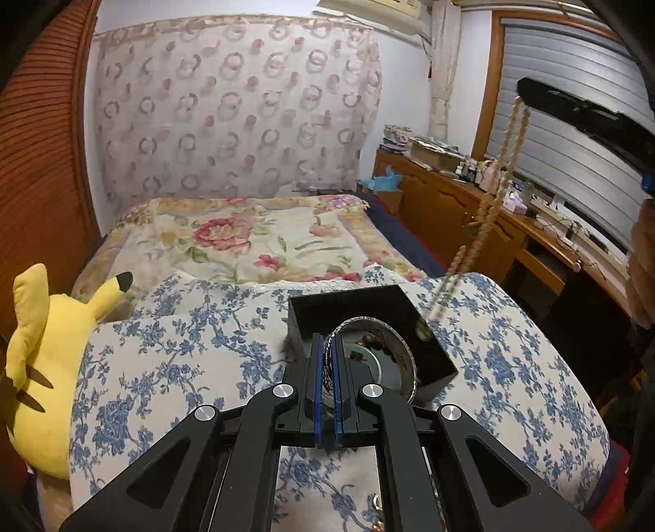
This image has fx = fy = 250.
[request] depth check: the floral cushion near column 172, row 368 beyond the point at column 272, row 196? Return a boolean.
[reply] false
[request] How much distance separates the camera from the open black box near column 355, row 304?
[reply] 277 millimeters
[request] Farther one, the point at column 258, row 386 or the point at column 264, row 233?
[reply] the point at column 264, row 233
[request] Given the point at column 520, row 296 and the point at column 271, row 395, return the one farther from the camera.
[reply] the point at column 520, row 296
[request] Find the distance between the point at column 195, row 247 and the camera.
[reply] 866 millimeters
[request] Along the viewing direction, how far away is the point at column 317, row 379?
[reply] 87 millimeters
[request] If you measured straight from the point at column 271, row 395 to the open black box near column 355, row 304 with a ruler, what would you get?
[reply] 207 millimeters
